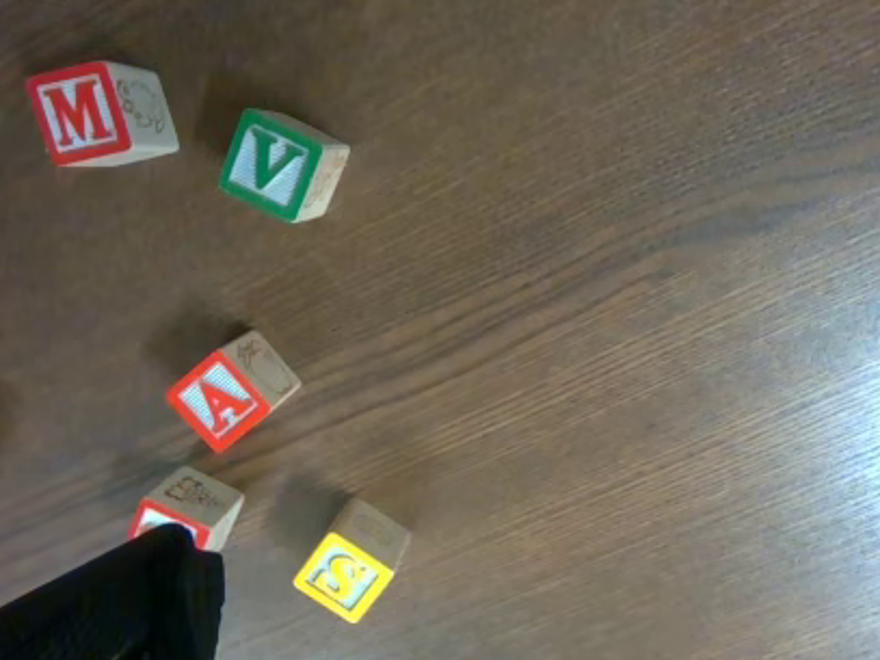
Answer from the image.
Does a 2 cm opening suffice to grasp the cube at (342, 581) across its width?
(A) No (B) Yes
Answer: A
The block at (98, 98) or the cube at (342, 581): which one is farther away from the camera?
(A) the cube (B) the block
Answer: A
